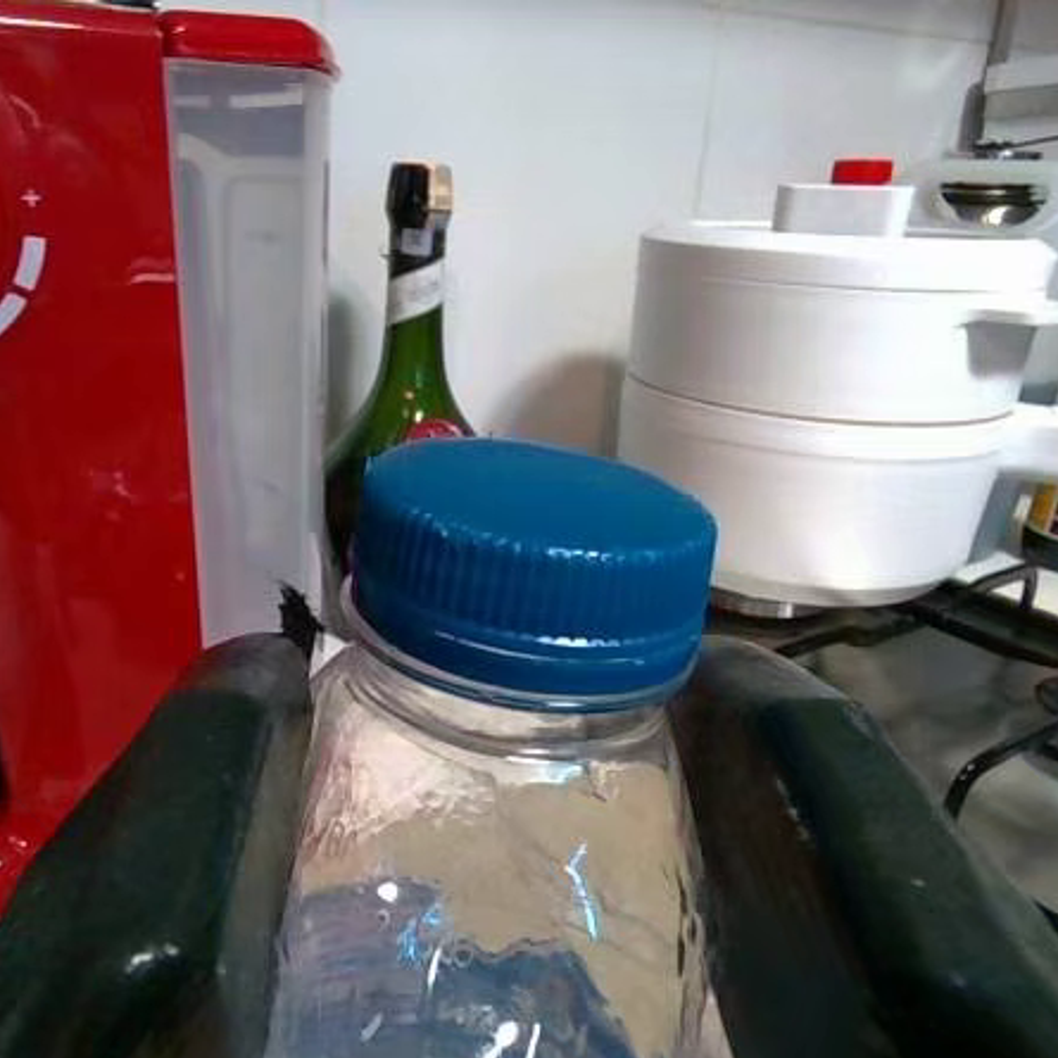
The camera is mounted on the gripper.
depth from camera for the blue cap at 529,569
The camera is 7.0 centimetres from the blue cap at 529,569.
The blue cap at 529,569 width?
About 2.9 centimetres, judging by the image.
